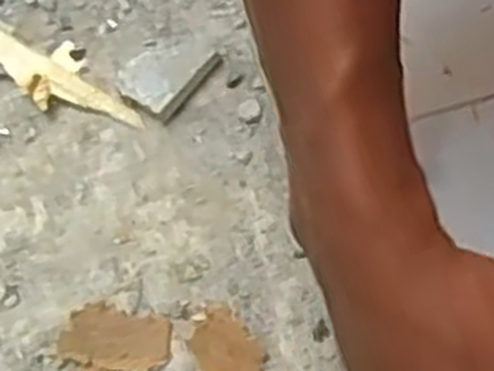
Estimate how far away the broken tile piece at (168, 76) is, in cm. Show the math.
Endpoints: (198, 39), (138, 107)
Actual span ≈ 4.6 cm
Span in pixels = √((198 - 138)² + (107 - 39)²) = 91 px
Focal length ≈ 920 px
Distance = focal length × actual span / span in pixels = 920 × 4.6 / 91 = 46.5 cm
